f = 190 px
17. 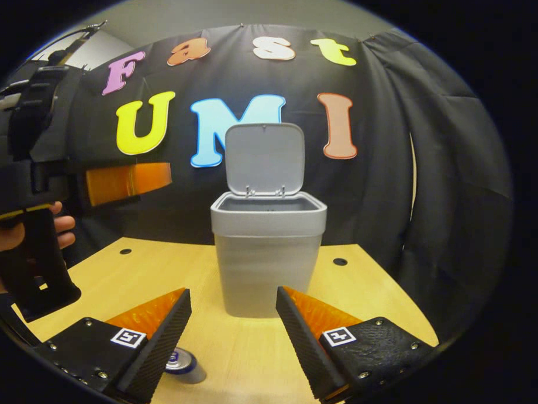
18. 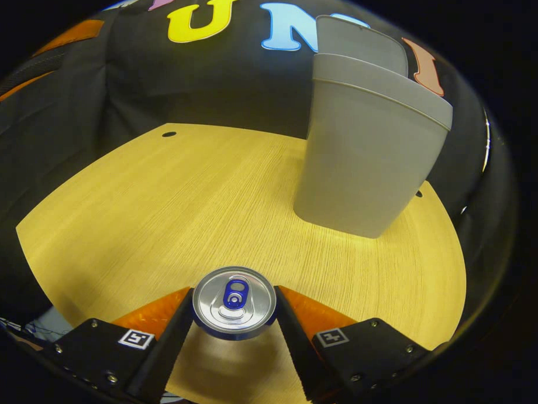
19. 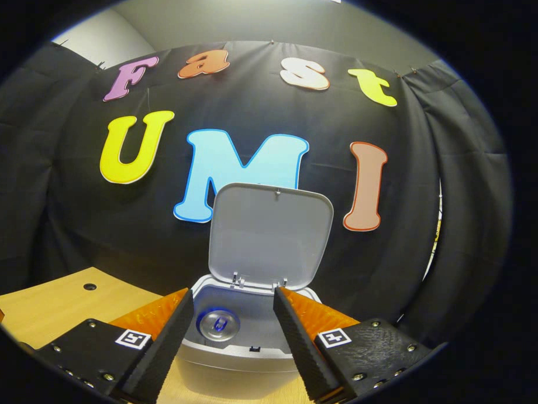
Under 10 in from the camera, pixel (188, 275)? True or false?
false
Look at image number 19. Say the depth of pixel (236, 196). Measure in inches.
It's about 10.3 in away.
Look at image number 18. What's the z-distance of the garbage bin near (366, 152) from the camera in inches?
Looks like 7.7 in.
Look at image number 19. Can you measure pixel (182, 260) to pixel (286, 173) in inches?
It comes to 16.4 in.
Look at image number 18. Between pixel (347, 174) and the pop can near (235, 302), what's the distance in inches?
Best guess: 8.2 in.
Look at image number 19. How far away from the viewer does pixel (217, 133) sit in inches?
Roughly 19.1 in.
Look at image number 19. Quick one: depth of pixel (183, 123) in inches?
Looks like 19.6 in.
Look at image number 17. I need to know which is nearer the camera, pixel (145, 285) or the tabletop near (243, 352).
The tabletop near (243, 352), I think.
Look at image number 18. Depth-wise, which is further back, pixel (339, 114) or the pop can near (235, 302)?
I'd go with pixel (339, 114).
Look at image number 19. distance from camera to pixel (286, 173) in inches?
The camera is 18.8 in from pixel (286, 173).
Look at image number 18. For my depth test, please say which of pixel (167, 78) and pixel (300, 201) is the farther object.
Probably pixel (167, 78).
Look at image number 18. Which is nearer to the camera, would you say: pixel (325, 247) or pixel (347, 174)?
Closer: pixel (347, 174)
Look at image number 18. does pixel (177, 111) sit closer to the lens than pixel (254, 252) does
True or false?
false
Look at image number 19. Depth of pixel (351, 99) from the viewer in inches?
Depth: 20.8 in.
